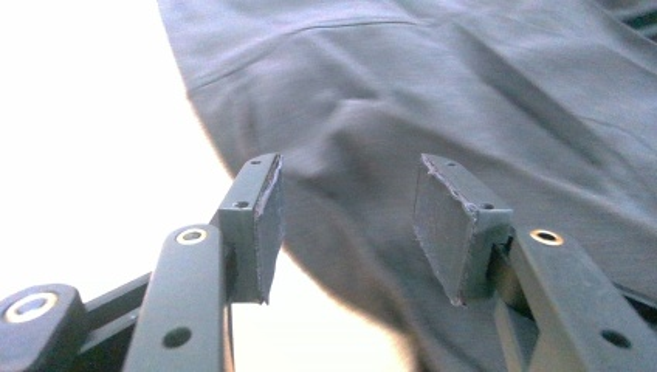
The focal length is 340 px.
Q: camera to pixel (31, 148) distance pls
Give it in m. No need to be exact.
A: 0.19 meters
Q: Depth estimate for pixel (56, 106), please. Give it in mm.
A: 208 millimeters
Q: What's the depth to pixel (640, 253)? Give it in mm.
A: 194 millimeters
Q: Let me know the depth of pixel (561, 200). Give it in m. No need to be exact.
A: 0.21 meters
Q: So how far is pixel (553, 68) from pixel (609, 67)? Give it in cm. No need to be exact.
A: 5 centimeters
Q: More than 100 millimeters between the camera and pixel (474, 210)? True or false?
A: false
